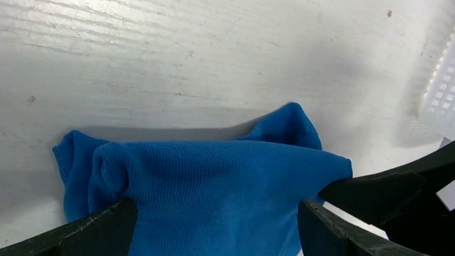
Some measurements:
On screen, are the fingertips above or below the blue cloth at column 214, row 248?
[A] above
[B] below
[A]

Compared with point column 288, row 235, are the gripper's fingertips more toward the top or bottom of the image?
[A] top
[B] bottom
[A]

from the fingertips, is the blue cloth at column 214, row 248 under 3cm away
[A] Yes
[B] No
[B]

